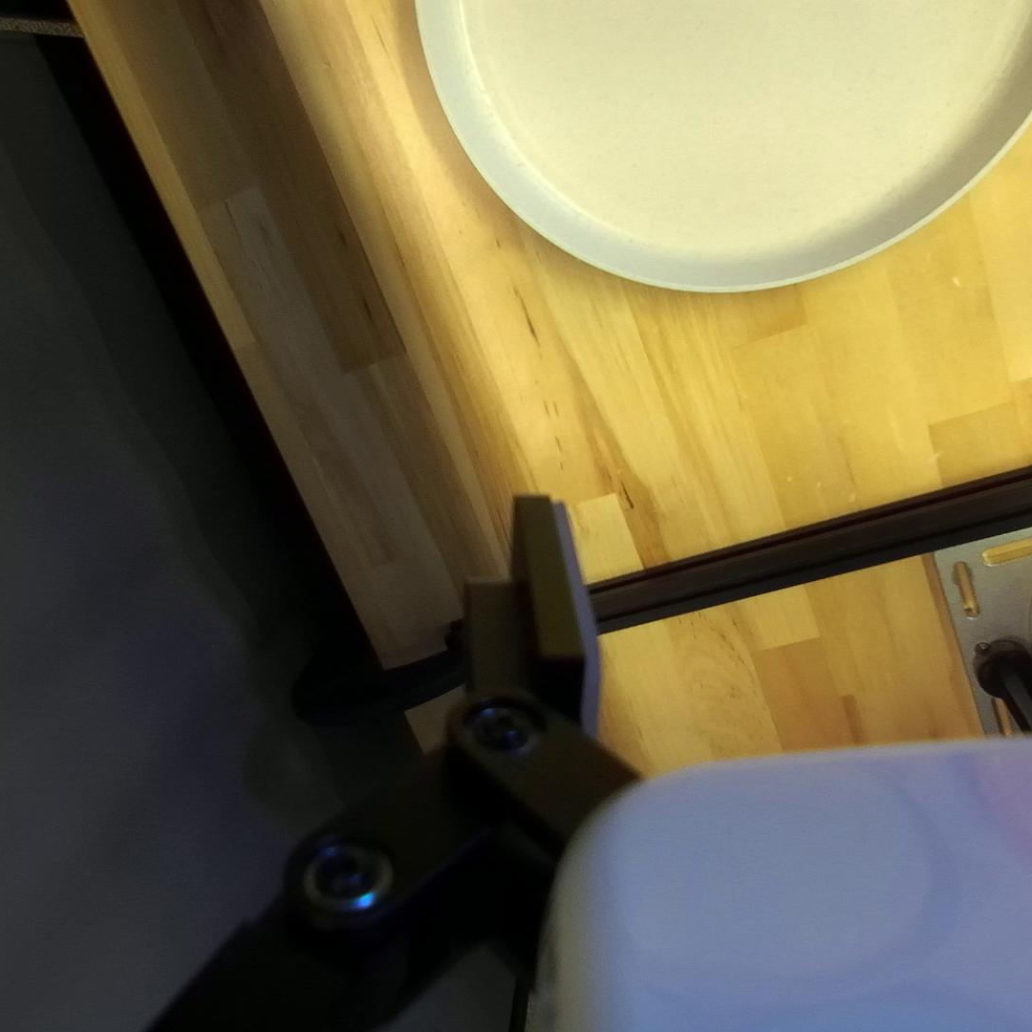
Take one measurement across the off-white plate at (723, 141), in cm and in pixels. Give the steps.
True span ≈ 21.4 cm
Edge pixels: (463, 145), (1008, 145)
Span in the image = 1008 − 463 = 545 px
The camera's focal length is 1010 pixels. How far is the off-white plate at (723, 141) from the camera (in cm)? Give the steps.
Distance from the camera = focal length × true span ÷ span in the image = 1010 × 21.4 ÷ 545 = 39.7 cm
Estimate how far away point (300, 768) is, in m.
0.652
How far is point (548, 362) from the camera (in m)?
0.472
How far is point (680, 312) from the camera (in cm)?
45.1
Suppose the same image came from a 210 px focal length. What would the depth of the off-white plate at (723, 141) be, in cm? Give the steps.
Distance from the camera = focal length × true span ÷ span in the image = 210 × 21.4 ÷ 545 = 8.2 cm
